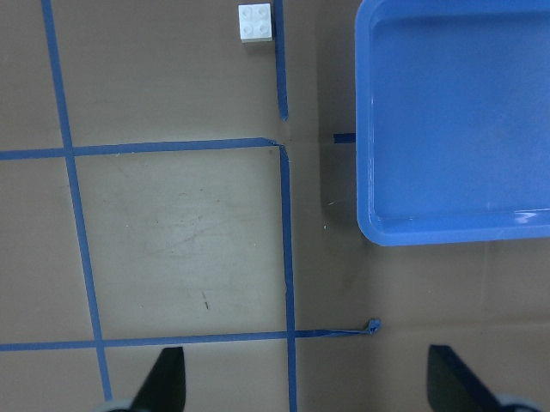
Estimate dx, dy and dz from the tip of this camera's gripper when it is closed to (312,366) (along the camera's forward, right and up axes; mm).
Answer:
(294, 27, -126)

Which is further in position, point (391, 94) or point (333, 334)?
point (333, 334)

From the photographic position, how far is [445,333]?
44.5 cm

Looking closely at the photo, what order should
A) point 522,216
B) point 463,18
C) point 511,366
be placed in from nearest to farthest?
point 463,18
point 522,216
point 511,366

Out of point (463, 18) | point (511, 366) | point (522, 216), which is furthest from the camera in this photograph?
point (511, 366)

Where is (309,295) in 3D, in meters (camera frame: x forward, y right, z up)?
(0.438, 0.034, -0.100)

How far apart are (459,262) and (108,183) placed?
38.3 centimetres

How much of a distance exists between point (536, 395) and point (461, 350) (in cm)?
11.1

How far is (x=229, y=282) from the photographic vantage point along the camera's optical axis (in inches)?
17.18

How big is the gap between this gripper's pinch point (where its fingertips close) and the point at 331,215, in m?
0.27

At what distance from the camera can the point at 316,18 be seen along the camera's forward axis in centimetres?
38.7

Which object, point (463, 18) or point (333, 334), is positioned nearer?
point (463, 18)

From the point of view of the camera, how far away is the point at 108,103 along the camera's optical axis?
1.317ft

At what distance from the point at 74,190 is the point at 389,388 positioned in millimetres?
414

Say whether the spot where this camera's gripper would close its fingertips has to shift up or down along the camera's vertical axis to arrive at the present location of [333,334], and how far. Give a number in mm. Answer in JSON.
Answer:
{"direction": "down", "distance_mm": 87}

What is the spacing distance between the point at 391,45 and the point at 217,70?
6.77 inches

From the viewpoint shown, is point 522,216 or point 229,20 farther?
point 522,216

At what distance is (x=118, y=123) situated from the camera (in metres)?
0.41

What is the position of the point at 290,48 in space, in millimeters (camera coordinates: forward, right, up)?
(392, 11, 155)

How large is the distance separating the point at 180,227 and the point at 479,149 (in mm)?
323

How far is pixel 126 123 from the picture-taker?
40.5cm

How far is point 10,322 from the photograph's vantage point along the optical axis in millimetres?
443

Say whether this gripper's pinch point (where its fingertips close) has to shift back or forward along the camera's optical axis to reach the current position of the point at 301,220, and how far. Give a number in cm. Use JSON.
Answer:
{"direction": "forward", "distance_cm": 26.3}

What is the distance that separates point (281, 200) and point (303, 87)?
0.386 ft

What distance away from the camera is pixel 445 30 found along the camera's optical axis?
384 millimetres

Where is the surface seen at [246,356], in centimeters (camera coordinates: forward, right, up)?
(45.2, -3.7, -17.2)

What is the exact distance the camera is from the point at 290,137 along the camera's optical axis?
1.337 feet
